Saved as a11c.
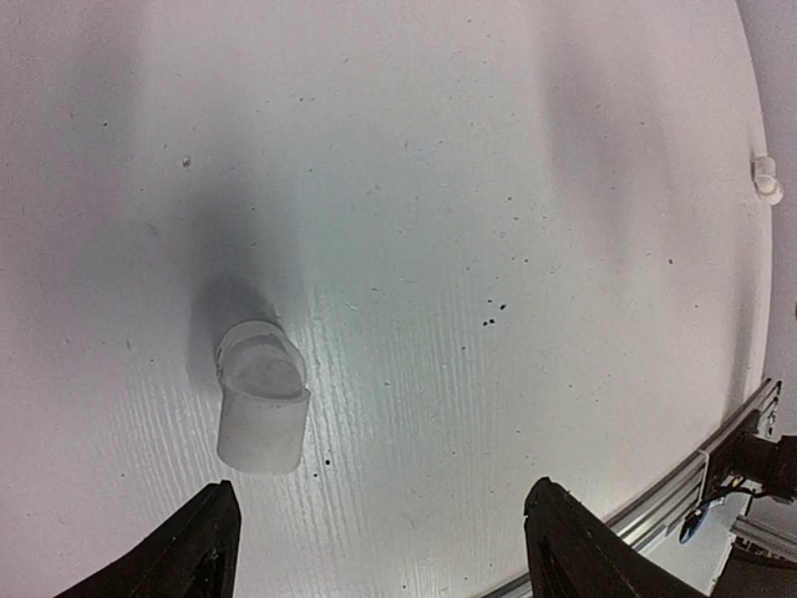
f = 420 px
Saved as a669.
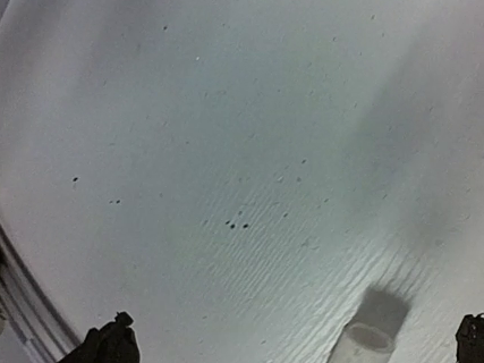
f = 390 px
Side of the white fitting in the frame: right.
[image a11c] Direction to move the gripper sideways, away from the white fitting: right.
